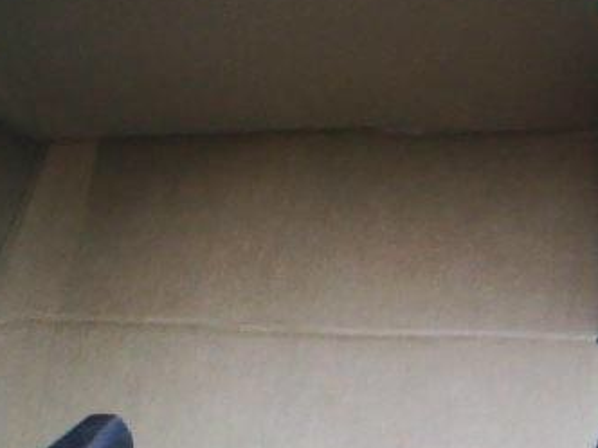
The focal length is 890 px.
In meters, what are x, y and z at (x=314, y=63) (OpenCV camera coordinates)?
(0.007, -0.067, 0.375)

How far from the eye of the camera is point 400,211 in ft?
1.288

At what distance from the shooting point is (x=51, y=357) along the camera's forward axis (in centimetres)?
39.9

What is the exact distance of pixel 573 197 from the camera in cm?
37.4

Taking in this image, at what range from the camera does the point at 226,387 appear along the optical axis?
0.369 metres

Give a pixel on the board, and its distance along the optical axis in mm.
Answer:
(337, 236), 394 mm

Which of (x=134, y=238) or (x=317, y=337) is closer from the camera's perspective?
(x=317, y=337)

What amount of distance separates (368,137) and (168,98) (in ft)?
0.308

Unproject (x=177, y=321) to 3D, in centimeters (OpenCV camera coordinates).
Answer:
(-5.3, 4.3, 39.2)

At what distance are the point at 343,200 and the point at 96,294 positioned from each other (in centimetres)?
12.0

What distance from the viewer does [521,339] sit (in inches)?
13.73

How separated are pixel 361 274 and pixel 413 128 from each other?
0.249 ft

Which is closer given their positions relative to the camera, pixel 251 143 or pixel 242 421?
pixel 242 421

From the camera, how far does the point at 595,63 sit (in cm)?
35.1

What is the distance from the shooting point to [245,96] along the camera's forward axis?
15.91 inches

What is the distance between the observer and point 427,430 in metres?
0.340

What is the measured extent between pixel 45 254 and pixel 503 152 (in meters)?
0.218
